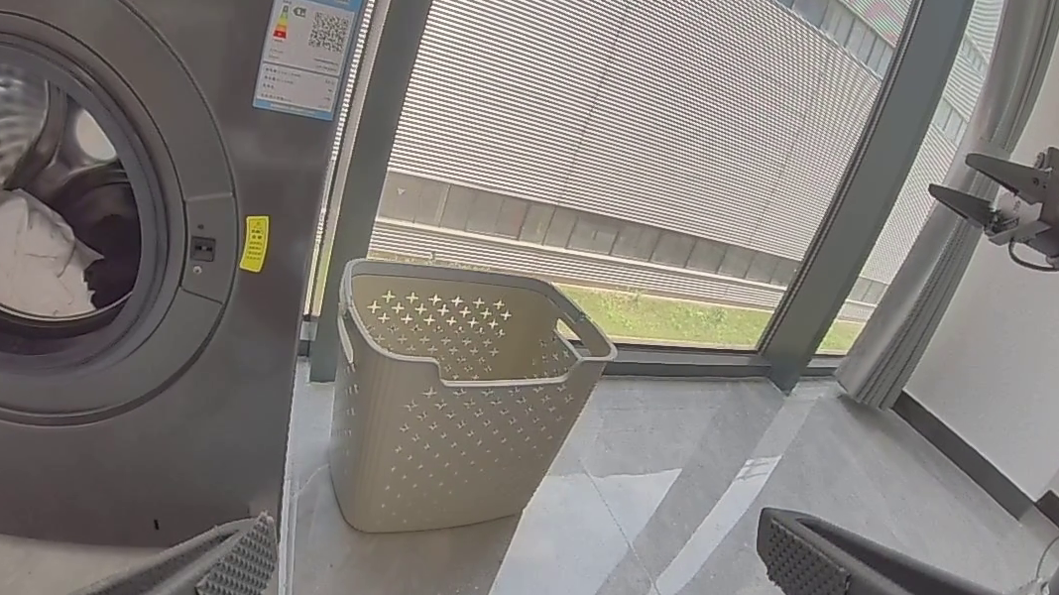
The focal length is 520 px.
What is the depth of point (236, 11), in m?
0.346
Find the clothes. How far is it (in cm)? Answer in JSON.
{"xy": [33, 253], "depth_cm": 49.4}
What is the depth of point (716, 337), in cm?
159.2
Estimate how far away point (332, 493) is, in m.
0.764
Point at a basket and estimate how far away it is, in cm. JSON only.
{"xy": [451, 393], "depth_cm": 63.0}
